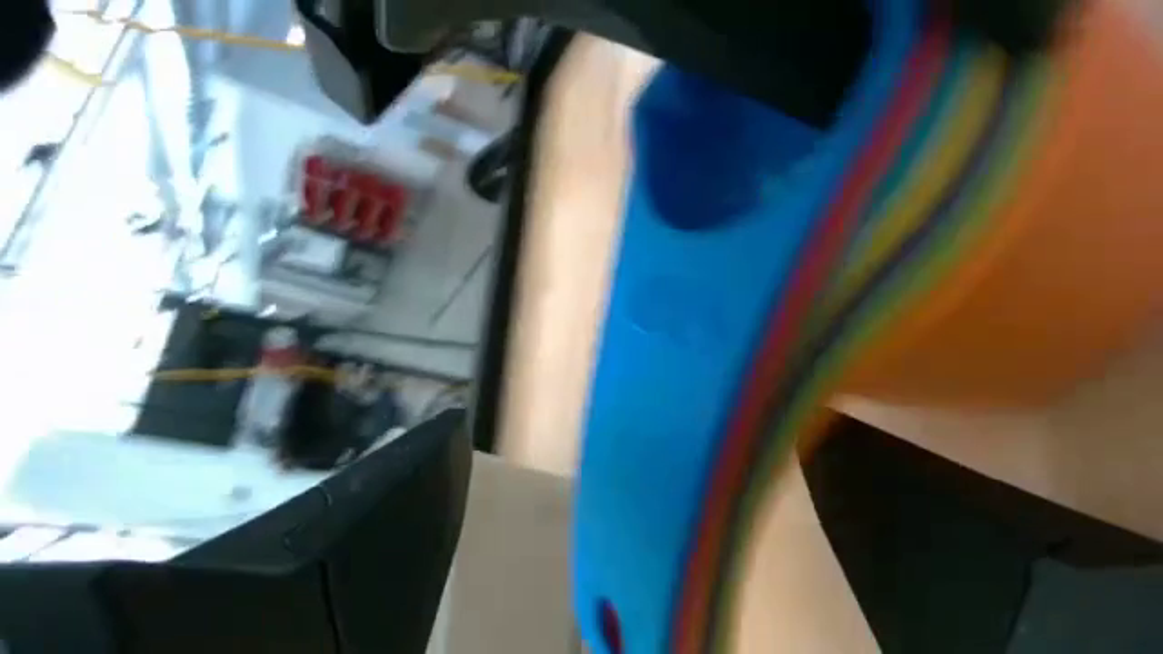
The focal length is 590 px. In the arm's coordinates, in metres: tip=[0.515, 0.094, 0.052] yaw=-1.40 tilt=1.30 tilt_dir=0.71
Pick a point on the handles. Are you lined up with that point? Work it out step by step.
Handles: pixel (729, 400)
Spot straight below the gripper: (640, 435)
Gap right in the image ~ 0.027 m
Gap up in the image ~ -0.007 m (as if seen from straight overhead; perspective puts the point's pixel above the landing spot)
Image right, in the arm's axes = (cos(yaw), sin(yaw)) = (cos(-1.40), sin(-1.40)) = (0.170, -0.985)
Image up, in the arm's axes = (-sin(yaw), cos(yaw)) = (0.985, 0.170)
Move = gap right * image right + gap up * image up = 0.027 * (0.170, -0.985) + (-0.007) * (0.985, 0.170) = (-0.002, -0.028) m
New position = tip + move = (0.515, 0.094) + (-0.002, -0.028) = (0.513, 0.066) m
Distance to move = sqrt((-0.002)**2 + (-0.028)**2) = 0.028 m
Lined up (within 0.02 m)? 0.028 >= 0.02, so no
